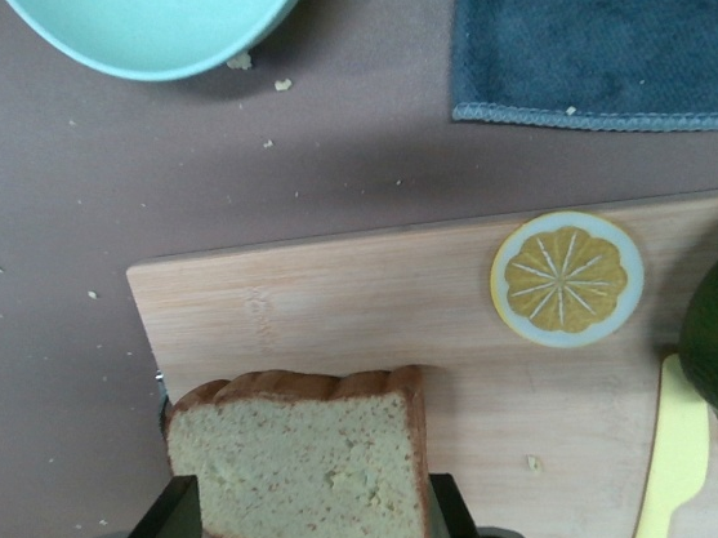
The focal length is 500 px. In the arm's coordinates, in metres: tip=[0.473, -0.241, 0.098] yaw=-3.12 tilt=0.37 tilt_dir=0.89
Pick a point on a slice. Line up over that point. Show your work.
Slice: pixel (308, 462)
Spot straight below the gripper: (367, 362)
Error right in the image ≈ -0.027 m
Error up in the image ≈ -0.051 m
Image right, in the arm's axes = (cos(yaw), sin(yaw)) = (cos(-3.12), sin(-3.12)) = (-1.000, -0.022)
Image up, in the arm's axes = (-sin(yaw), cos(yaw)) = (0.022, -1.000)
Move = error right · image right + error up · image up = -0.027 · (-1.000, -0.022) + (-0.051) · (0.022, -1.000) = (0.026, 0.052) m
Target = tip + move = (0.473, -0.241) + (0.026, 0.052) = (0.499, -0.189) m
Distance to move = √(0.026² + 0.052²) = 0.058 m
Lined up before moving (within 0.02 m)? 0.058 ≥ 0.02, so no
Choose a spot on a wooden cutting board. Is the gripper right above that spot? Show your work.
Wooden cutting board: pixel (393, 297)
Spot straight below the gripper: (367, 362)
Error right in the image ≈ 0.012 m
Error up in the image ≈ 0.036 m
Image right, in the arm's axes = (cos(yaw), sin(yaw)) = (cos(-3.12), sin(-3.12)) = (-1.000, -0.022)
Image up, in the arm's axes = (-sin(yaw), cos(yaw)) = (0.022, -1.000)
Move = error right · image right + error up · image up = 0.012 · (-1.000, -0.022) + 0.036 · (0.022, -1.000) = (-0.011, -0.036) m
Target = tip + move = (0.473, -0.241) + (-0.011, -0.036) = (0.462, -0.277) m
Distance to move = √((-0.011)² + (-0.036)²) = 0.038 m
Lined up (within 0.02 m)? 0.038 ≥ 0.02, so no
